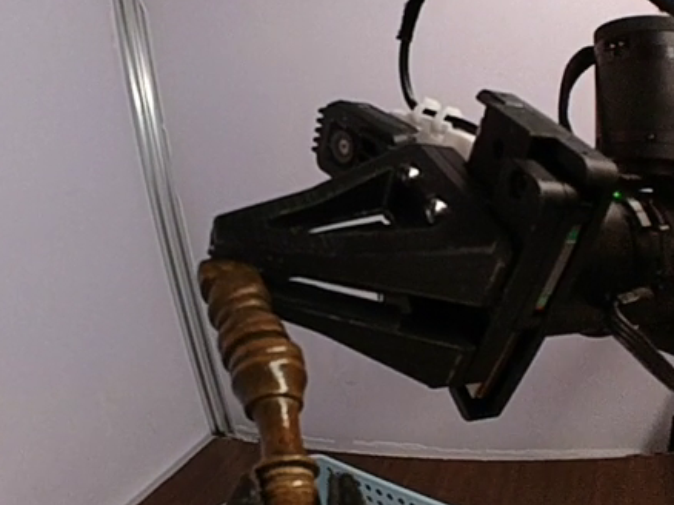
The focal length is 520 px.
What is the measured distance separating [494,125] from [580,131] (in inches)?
17.72

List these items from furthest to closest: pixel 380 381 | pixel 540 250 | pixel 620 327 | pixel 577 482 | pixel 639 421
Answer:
1. pixel 380 381
2. pixel 639 421
3. pixel 577 482
4. pixel 620 327
5. pixel 540 250

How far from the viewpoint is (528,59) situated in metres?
0.534

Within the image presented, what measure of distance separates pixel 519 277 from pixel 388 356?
1.73 inches

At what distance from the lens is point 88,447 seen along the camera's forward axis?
1.976 feet

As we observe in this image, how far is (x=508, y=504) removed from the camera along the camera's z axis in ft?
1.711

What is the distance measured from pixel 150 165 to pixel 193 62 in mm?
175

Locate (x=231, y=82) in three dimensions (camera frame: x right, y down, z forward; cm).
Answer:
(-14.8, -24.1, 69.8)

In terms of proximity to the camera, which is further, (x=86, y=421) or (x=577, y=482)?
(x=86, y=421)

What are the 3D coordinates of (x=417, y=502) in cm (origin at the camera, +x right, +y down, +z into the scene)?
(8.0, 23.8, 45.4)

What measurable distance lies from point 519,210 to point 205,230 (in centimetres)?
69.7

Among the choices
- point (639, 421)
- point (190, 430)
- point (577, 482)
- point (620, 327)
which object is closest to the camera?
point (620, 327)

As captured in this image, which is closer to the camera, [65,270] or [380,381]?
[65,270]

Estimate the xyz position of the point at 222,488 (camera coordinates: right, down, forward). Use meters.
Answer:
(-0.151, 0.324, 0.646)

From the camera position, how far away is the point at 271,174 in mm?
710

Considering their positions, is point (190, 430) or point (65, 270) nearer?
point (65, 270)

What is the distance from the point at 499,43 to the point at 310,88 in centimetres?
25.1

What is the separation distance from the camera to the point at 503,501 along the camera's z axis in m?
0.530

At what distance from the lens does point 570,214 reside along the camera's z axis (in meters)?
0.125

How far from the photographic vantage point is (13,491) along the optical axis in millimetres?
487

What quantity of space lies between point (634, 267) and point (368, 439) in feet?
2.163

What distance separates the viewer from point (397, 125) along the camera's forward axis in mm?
218

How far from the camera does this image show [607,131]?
0.192 m
